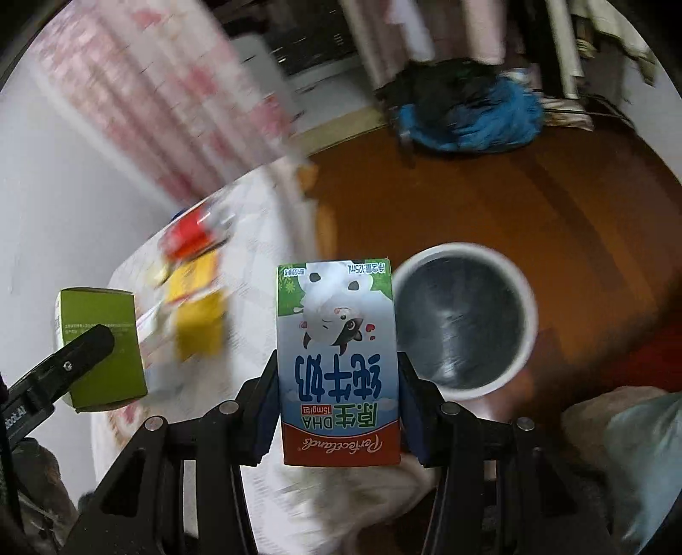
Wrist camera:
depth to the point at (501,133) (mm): 651
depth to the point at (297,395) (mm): 96
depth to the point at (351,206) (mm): 886
